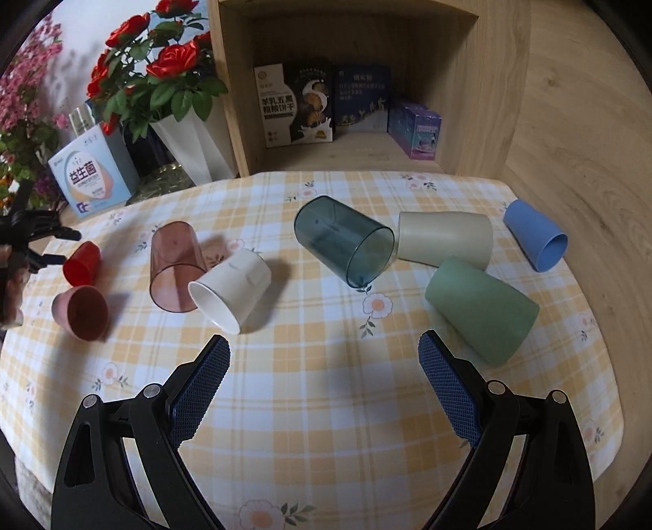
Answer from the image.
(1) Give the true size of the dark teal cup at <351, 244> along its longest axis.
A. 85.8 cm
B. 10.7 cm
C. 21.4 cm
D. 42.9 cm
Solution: B.
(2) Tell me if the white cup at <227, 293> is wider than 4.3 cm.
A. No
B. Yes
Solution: B.
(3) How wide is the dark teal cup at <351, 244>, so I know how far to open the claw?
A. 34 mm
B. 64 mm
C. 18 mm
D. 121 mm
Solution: B.
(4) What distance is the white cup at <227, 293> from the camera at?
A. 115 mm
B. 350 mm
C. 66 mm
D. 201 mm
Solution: D.
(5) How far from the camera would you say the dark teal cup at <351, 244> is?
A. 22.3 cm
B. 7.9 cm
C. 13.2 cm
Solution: A.
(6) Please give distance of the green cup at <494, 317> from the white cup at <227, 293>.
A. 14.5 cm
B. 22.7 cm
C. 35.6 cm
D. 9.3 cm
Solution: B.
